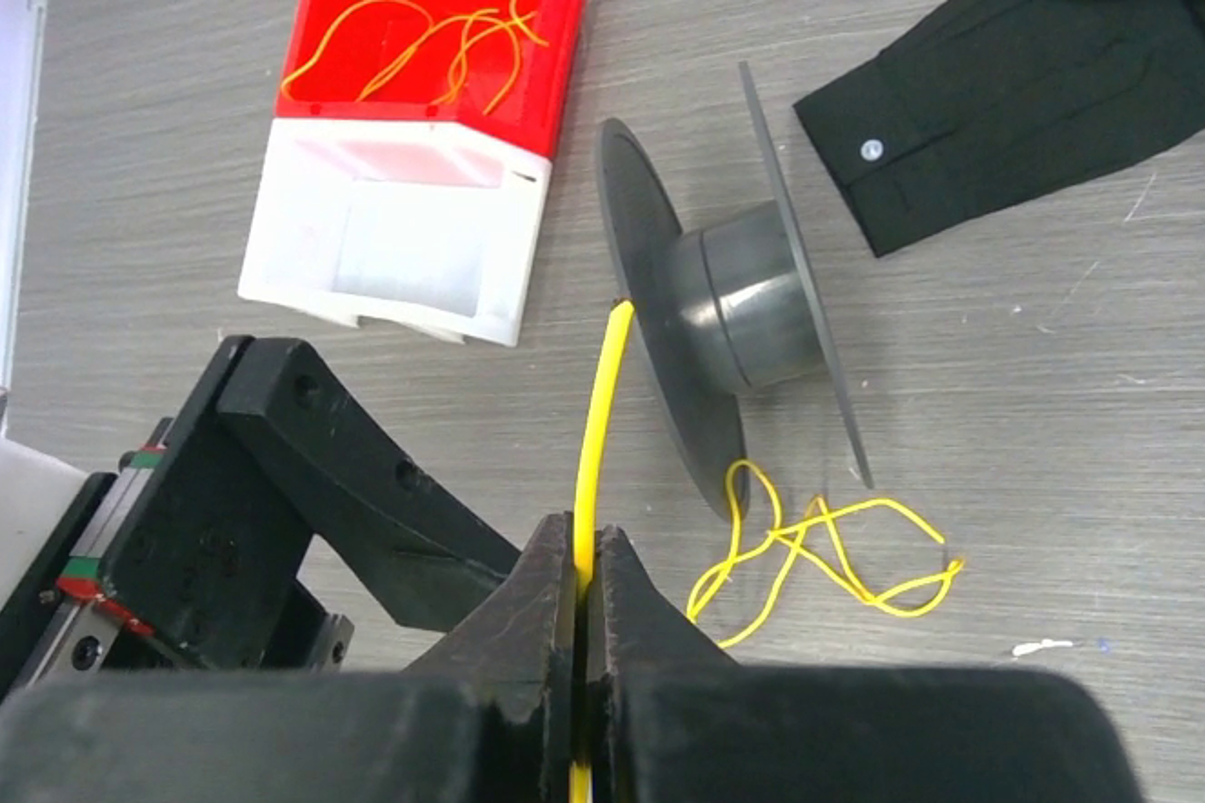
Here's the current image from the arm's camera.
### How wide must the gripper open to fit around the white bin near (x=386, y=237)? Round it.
approximately 12 centimetres

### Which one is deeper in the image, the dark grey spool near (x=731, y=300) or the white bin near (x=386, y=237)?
the white bin

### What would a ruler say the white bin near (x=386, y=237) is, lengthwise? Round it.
approximately 19 centimetres

